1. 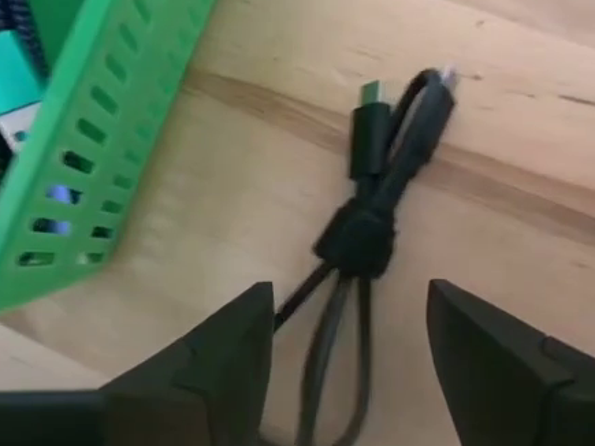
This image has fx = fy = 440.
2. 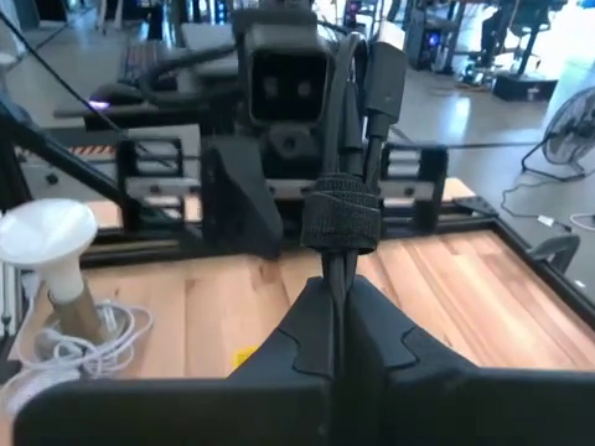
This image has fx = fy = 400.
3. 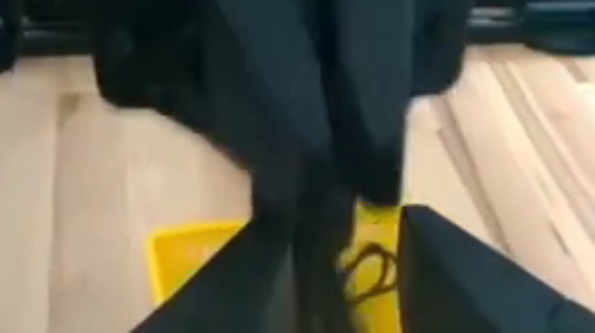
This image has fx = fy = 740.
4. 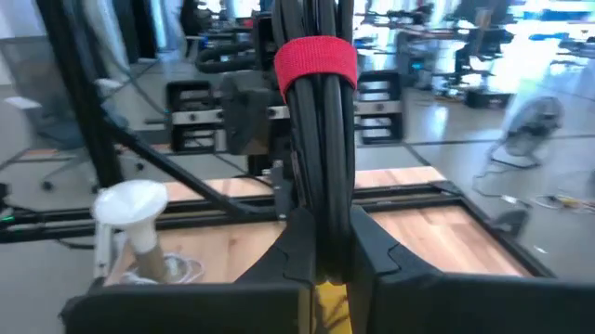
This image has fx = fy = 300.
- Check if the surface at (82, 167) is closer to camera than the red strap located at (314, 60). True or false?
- false
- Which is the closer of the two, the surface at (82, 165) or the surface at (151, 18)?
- the surface at (82, 165)
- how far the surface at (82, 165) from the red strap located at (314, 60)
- 3020 millimeters
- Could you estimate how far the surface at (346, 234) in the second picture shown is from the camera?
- 104 millimeters
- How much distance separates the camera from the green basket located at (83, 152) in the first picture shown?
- 92 millimeters
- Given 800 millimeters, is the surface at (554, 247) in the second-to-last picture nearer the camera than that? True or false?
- true
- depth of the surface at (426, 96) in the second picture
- 4099 millimeters
